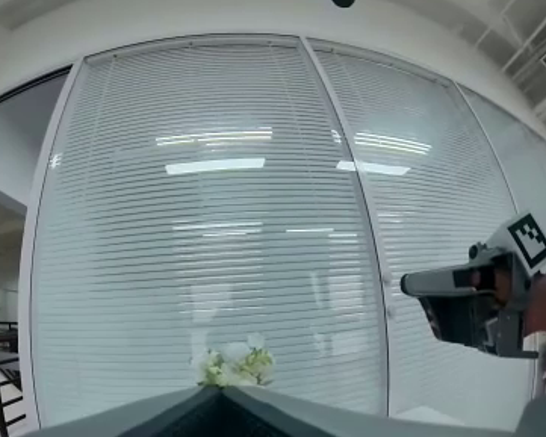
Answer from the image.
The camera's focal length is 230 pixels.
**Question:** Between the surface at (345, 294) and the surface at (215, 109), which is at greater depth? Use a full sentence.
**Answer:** For the surface at (345, 294) versus the surface at (215, 109), the deeper object is the surface at (215, 109).

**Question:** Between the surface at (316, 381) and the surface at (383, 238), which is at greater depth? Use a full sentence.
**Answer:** For the surface at (316, 381) versus the surface at (383, 238), the deeper object is the surface at (383, 238).

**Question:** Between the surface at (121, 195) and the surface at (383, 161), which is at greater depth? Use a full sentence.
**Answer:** For the surface at (121, 195) versus the surface at (383, 161), the deeper object is the surface at (383, 161).

